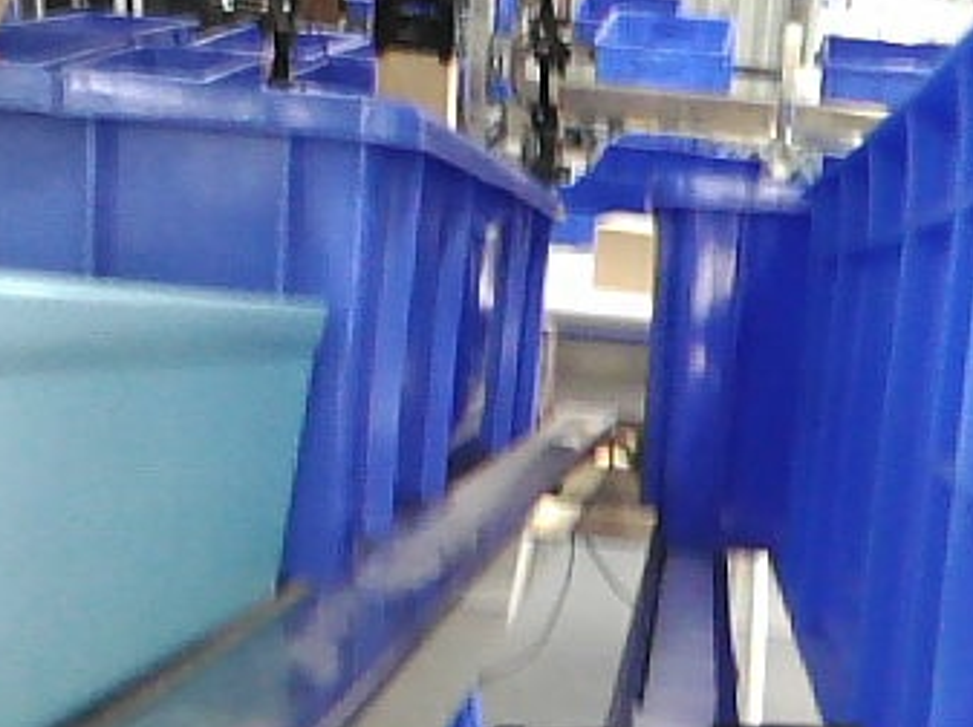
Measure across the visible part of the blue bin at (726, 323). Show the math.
Physical size ≈ 17.2 cm
Opposite edges: (719, 547), (732, 176)
Apparent size = √((732 - 719)² + (547 - 176)²) = 371 px
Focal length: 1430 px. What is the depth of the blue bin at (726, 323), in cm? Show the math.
Distance = focal length · physical size / apparent size = 1430 · 17.2 / 371 = 66.3 cm
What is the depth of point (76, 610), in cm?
33.4
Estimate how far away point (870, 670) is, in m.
0.35
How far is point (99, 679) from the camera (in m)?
0.35
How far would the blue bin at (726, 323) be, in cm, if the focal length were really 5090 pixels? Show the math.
Distance = focal length · physical size / apparent size = 5090 · 17.2 / 371 = 236.0 cm
